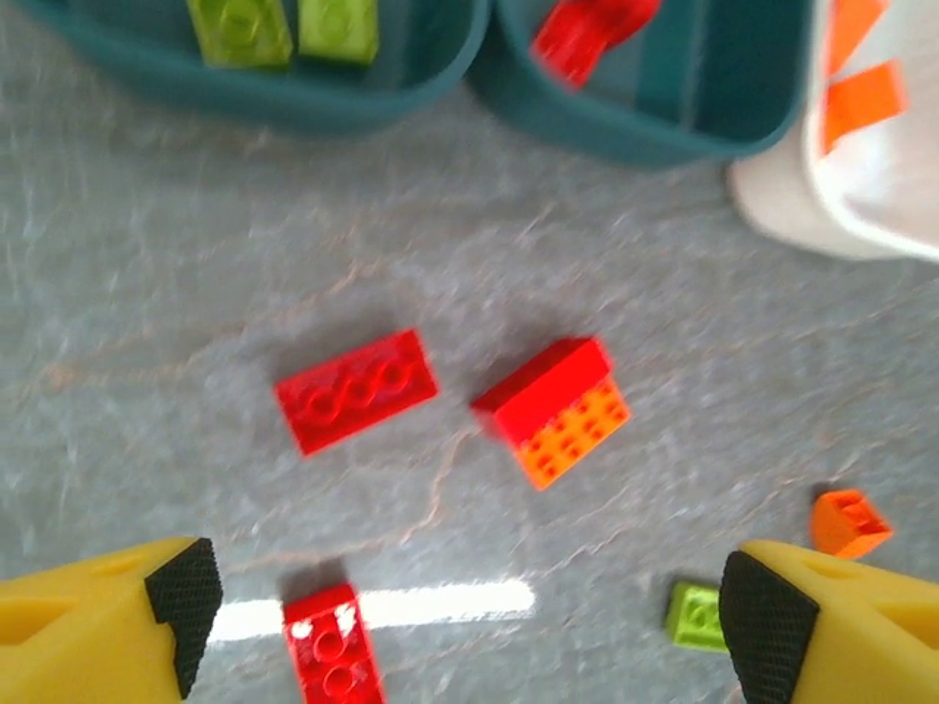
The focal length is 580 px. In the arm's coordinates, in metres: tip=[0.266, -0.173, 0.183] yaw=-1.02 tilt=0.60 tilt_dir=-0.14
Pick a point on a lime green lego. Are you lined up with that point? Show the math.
Lime green lego: pixel (239, 33)
Going straight down, the gripper lands at: (323, 442)
Gap right in the picture ≈ -0.030 m
Gap up in the picture ≈ 0.161 m
Picture right, in the arm's axes = (cos(yaw), sin(yaw)) = (cos(-1.02), sin(-1.02)) = (0.523, -0.852)
Picture up, in the arm's axes = (-sin(yaw), cos(yaw)) = (0.852, 0.523)
Move = gap right * picture right + gap up * picture up = -0.030 * (0.523, -0.852) + 0.161 * (0.852, 0.523) = (0.121, 0.110) m
New position = tip + move = (0.266, -0.173) + (0.121, 0.110) = (0.387, -0.063) m
Distance to move = sqrt(0.121^2 + 0.110^2) = 0.164 m
Lined up (within 0.02 m)? 0.164 >= 0.02, so no
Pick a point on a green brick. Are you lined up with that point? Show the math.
Green brick: pixel (693, 622)
Going straight down, the gripper lands at: (323, 442)
Gap right in the picture ≈ 0.202 m
Gap up in the picture ≈ -0.116 m
Picture right, in the arm's axes = (cos(yaw), sin(yaw)) = (cos(-1.02), sin(-1.02)) = (0.523, -0.852)
Picture up, in the arm's axes = (-sin(yaw), cos(yaw)) = (0.852, 0.523)
Move = gap right * picture right + gap up * picture up = 0.202 * (0.523, -0.852) + (-0.116) * (0.852, 0.523) = (0.007, -0.233) m
New position = tip + move = (0.266, -0.173) + (0.007, -0.233) = (0.273, -0.406) m
Distance to move = sqrt(0.007^2 + (-0.233)^2) = 0.233 m
Lined up (within 0.02 m)? 0.233 >= 0.02, so no
